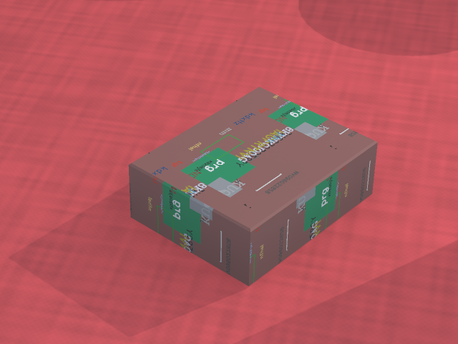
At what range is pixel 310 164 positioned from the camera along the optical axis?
476mm

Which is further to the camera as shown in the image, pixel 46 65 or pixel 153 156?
pixel 46 65

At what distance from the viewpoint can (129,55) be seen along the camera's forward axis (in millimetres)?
599

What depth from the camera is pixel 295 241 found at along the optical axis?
471mm

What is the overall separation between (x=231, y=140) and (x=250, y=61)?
114 mm

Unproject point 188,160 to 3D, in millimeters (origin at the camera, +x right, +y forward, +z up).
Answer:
(-16, 478, 5)

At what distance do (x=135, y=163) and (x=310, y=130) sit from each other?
7.5 centimetres

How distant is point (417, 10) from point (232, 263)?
0.241m

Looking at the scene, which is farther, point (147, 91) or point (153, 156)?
point (147, 91)

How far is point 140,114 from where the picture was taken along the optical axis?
1.821 feet

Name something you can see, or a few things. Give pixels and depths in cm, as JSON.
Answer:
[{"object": "box", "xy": [252, 183], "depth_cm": 46.6}]

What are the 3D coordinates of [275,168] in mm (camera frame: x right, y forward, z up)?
(18, 474, 1)

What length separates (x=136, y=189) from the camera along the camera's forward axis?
1.573 feet

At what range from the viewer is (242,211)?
451mm

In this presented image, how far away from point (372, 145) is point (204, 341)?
0.370 ft

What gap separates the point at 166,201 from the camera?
46.9cm

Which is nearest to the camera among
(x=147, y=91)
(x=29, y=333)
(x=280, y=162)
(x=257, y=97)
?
(x=29, y=333)

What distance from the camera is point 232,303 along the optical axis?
45.1cm
